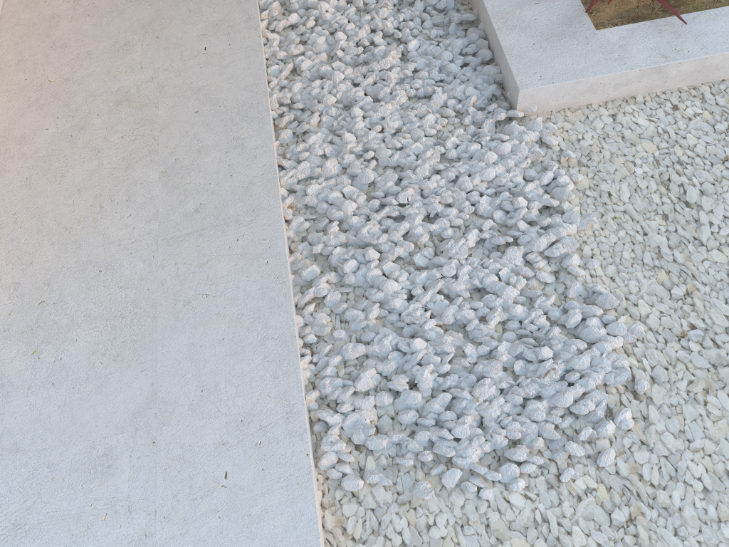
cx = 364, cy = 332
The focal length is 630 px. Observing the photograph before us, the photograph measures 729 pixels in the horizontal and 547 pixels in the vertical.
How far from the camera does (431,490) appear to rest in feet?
5.09

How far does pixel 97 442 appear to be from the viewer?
167 cm

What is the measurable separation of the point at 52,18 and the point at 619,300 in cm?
248

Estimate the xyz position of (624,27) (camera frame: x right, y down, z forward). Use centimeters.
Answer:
(90, -105, 216)

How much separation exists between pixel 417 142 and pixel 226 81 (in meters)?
0.77

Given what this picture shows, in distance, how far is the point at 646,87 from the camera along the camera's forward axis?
2.13 meters

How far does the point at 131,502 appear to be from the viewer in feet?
5.19

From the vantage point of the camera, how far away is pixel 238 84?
229cm

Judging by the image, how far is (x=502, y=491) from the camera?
156cm

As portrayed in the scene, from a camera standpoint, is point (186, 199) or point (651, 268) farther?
point (186, 199)

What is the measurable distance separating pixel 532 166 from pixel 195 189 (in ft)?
3.63

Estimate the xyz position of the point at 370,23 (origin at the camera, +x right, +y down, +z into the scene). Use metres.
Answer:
(0.02, -1.19, 2.42)

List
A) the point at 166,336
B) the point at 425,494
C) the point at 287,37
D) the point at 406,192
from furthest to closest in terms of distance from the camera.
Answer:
the point at 287,37 > the point at 406,192 > the point at 166,336 > the point at 425,494

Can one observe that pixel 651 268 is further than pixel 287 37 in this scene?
No

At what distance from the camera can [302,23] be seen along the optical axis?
8.16ft

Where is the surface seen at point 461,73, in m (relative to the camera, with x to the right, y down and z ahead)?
(0.35, -0.93, 2.25)

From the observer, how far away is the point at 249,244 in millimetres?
1937

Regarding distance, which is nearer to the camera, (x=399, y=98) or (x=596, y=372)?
(x=596, y=372)

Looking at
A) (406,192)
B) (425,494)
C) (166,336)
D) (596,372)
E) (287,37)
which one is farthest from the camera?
(287,37)

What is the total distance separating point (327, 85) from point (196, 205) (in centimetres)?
68

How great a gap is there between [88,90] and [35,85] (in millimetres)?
227

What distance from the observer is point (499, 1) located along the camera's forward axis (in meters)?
2.29

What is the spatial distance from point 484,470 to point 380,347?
1.44ft
